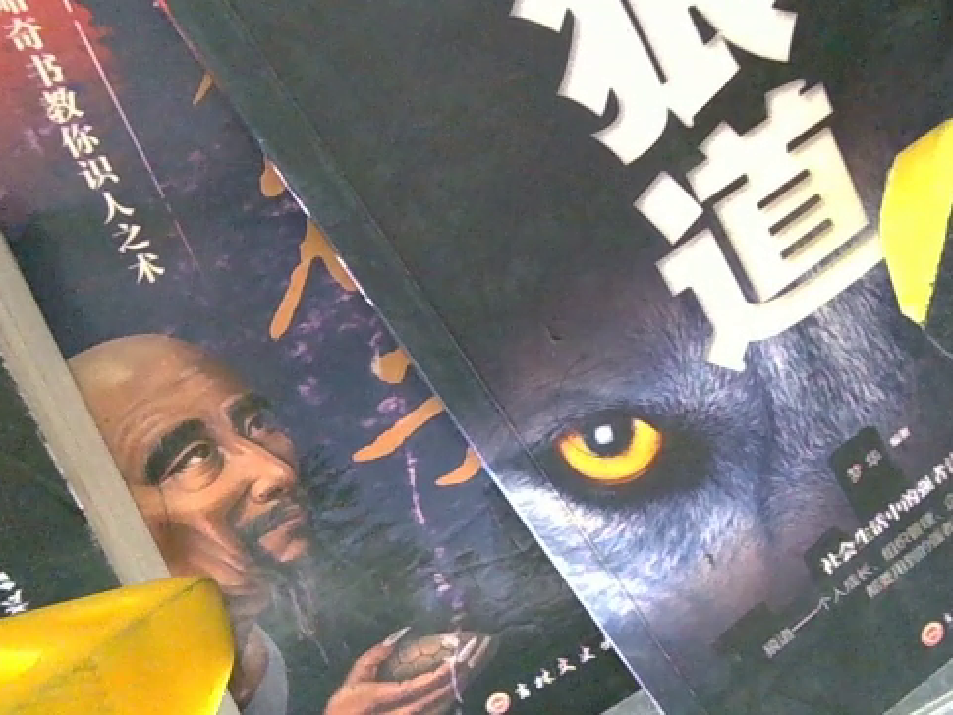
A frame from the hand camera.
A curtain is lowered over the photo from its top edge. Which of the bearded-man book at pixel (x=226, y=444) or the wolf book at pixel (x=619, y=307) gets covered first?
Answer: The wolf book.
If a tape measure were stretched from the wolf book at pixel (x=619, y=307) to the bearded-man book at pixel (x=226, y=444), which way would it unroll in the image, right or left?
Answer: Left.
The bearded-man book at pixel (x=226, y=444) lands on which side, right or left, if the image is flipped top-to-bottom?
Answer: Left.
